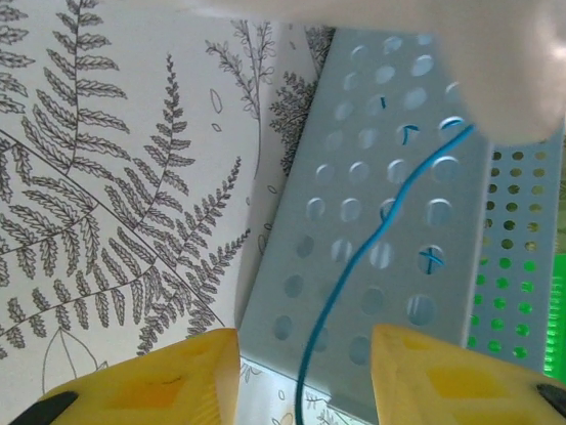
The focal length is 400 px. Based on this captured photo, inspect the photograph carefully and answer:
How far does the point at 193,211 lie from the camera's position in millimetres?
137

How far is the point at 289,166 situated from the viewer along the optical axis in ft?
0.569

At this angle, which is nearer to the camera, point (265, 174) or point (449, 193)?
point (449, 193)

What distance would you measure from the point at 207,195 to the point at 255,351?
0.185 feet

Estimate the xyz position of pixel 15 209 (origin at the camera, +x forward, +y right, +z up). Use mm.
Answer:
(97, -64, 1)

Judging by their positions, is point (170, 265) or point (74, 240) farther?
point (170, 265)

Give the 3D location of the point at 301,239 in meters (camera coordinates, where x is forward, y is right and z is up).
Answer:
(0.145, 0.007, -0.010)

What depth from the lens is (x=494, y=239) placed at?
0.292 meters

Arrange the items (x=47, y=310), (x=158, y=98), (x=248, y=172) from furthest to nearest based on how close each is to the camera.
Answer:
(x=248, y=172) → (x=158, y=98) → (x=47, y=310)

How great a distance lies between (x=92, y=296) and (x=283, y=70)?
113mm

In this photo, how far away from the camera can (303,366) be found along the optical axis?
0.122 m

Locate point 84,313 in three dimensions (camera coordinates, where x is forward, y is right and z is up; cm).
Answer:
(11.1, -5.4, -2.8)

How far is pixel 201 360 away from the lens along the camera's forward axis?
0.075 meters

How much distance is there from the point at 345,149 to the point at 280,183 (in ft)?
0.112

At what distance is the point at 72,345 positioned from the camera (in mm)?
109

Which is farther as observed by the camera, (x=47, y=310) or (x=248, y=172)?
(x=248, y=172)

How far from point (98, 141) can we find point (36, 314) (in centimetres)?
4.7

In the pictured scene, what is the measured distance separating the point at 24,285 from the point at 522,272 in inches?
11.39

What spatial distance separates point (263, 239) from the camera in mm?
163

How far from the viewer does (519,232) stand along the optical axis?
284 mm

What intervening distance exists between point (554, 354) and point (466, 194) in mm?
243

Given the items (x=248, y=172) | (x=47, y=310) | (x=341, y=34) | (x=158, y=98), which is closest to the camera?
(x=47, y=310)

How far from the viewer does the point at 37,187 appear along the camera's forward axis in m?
0.100
